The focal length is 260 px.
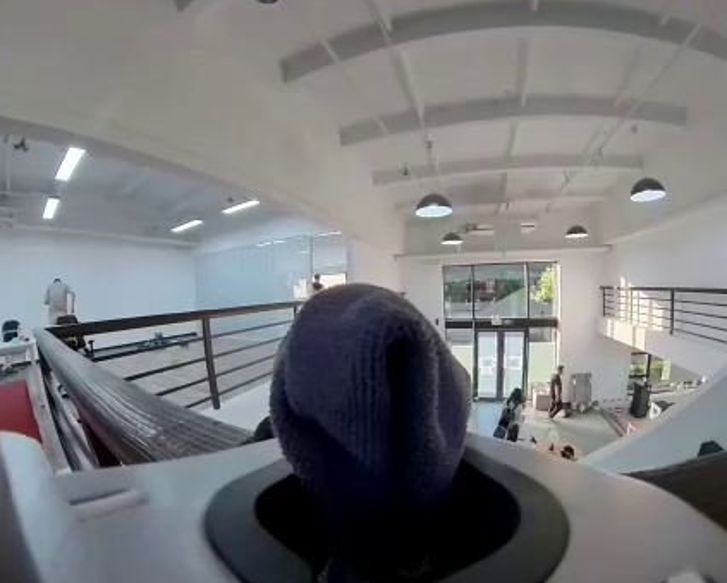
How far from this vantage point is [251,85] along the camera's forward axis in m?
1.82

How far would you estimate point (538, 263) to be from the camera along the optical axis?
5.13 metres

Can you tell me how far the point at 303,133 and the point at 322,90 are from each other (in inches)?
19.58

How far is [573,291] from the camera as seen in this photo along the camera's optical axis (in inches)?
184.17

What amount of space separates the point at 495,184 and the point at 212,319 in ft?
15.53

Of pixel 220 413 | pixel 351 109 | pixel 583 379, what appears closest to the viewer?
pixel 220 413

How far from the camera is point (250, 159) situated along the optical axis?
1951 millimetres

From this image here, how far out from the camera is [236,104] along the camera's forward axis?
172.8 centimetres

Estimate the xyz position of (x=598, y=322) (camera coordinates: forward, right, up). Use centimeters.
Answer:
(432.7, 513.4, -62.9)

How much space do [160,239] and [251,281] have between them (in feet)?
8.16

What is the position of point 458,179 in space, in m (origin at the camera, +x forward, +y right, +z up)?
(4.184, 1.618, 1.985)

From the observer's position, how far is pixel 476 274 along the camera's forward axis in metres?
5.77

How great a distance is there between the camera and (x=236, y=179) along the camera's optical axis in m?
1.84

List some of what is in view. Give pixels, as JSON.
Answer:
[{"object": "handrail", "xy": [122, 408]}, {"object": "cloth", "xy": [368, 408]}]

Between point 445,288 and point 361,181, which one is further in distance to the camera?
point 445,288

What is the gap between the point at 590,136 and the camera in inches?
94.96

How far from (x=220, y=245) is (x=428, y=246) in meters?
4.67

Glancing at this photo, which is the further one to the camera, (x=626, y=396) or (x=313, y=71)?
(x=626, y=396)
